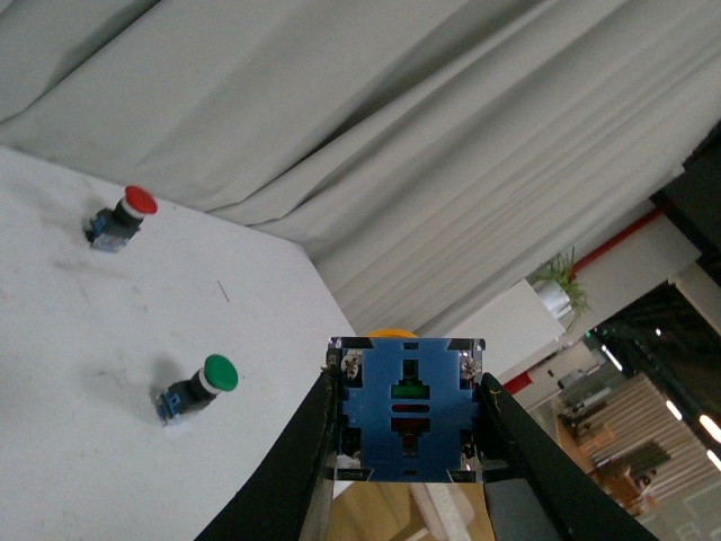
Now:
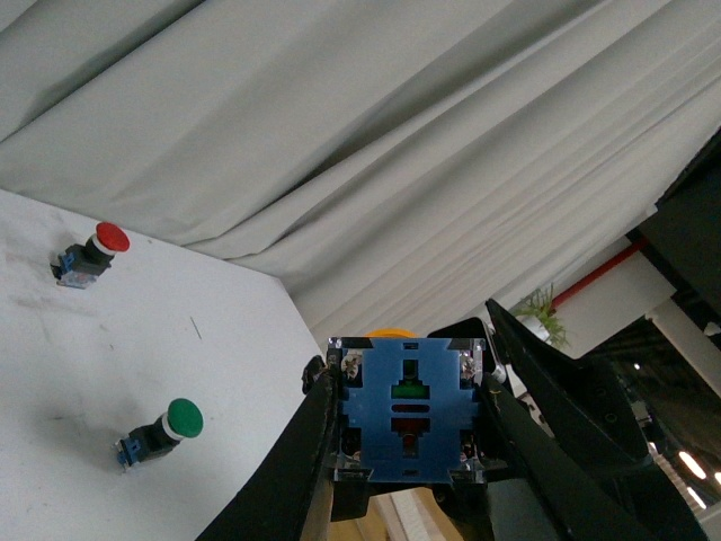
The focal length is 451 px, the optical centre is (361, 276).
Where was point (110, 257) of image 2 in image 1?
[139, 221]
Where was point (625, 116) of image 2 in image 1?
[655, 68]
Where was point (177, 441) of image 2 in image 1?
[214, 394]
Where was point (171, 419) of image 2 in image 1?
[208, 374]
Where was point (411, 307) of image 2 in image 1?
[431, 272]
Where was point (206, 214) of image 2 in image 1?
[228, 179]
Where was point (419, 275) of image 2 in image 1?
[439, 240]
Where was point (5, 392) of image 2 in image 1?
[51, 348]
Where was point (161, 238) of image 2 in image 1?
[185, 204]
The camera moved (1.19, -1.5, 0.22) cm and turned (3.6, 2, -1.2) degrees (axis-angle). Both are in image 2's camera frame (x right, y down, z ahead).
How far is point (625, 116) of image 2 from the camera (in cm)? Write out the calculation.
Same point in image 1: (655, 68)
Lens distortion: small
With the camera's turn undone = (655, 68) rotated by (-3.6, -2, 1.2) degrees = (630, 111)
Shift in x = 630 - 625 = 5 px, too small to triangulate
Estimated depth ≈ 104.9 cm
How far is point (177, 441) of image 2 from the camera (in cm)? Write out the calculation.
Same point in image 1: (214, 394)
Lens distortion: small
With the camera's turn undone = (214, 394) rotated by (-3.6, -2, 1.2) degrees = (191, 423)
Shift in y = 423 - 441 = -18 px
Pixels from centre = 423 - 276 = 147 px
Depth = (focal length · move down - pixels from centre · move ahead) / shift = (451 · (-1.5) - 147 · 0.22) / (-18) = (-676.5 - 32.34) / (-18) = -708.84 / (-18) = 39.4 cm
